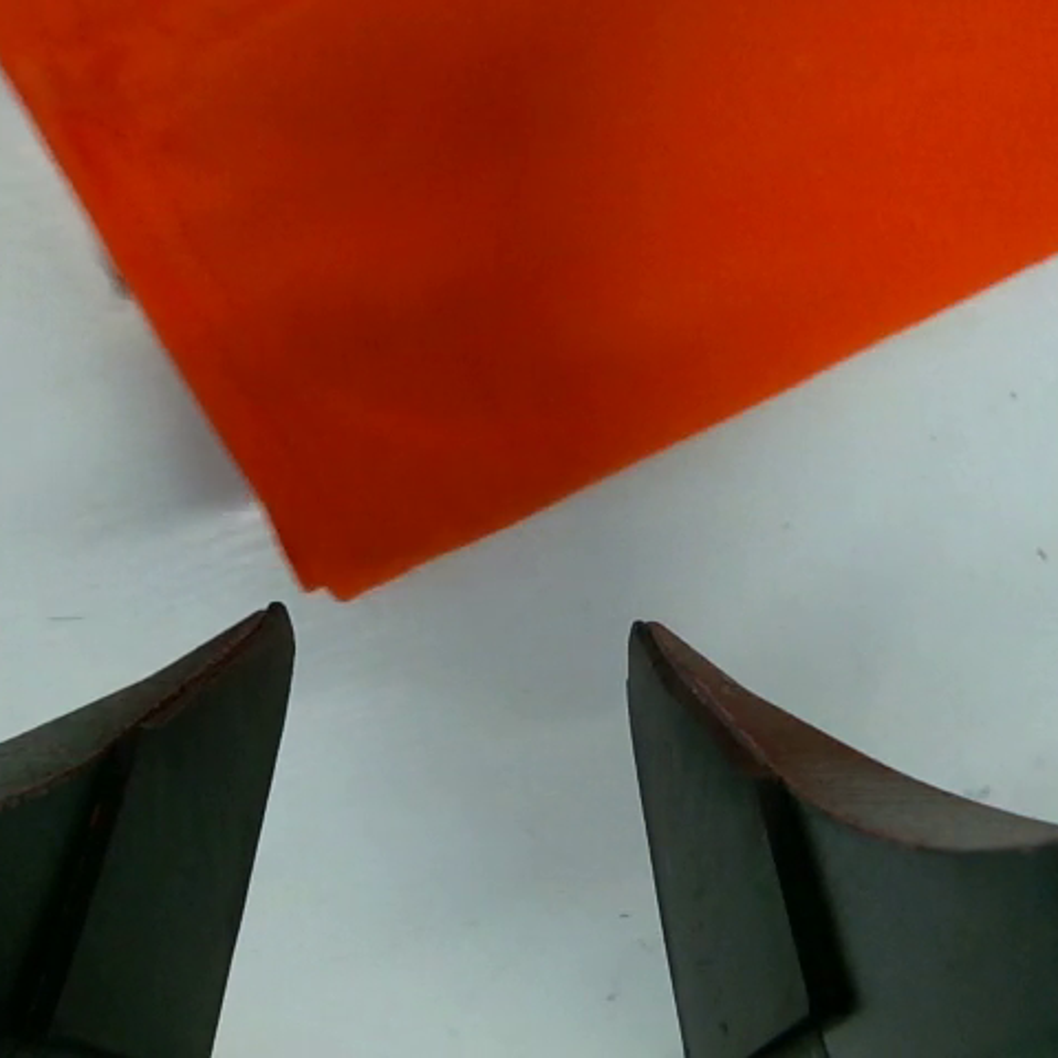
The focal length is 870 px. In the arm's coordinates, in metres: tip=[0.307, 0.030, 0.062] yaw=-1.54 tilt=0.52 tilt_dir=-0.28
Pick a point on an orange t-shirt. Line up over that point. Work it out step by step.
Orange t-shirt: pixel (563, 243)
Where the gripper would land: (430, 533)
Gap right in the picture ~ 0.028 m
Gap up in the picture ~ 0.062 m
Picture right, in the arm's axes = (cos(yaw), sin(yaw)) = (cos(-1.54), sin(-1.54)) = (0.031, -1.000)
Picture up, in the arm's axes = (-sin(yaw), cos(yaw)) = (1.000, 0.031)
Move = gap right * picture right + gap up * picture up = 0.028 * (0.031, -1.000) + 0.062 * (1.000, 0.031) = (0.063, -0.026) m
Goal = tip + move = (0.307, 0.030) + (0.063, -0.026) = (0.370, 0.004) m
Distance to move = sqrt(0.063**2 + (-0.026)**2) = 0.068 m
Lined up before the move (within 0.02 m)? 0.068 >= 0.02, so no
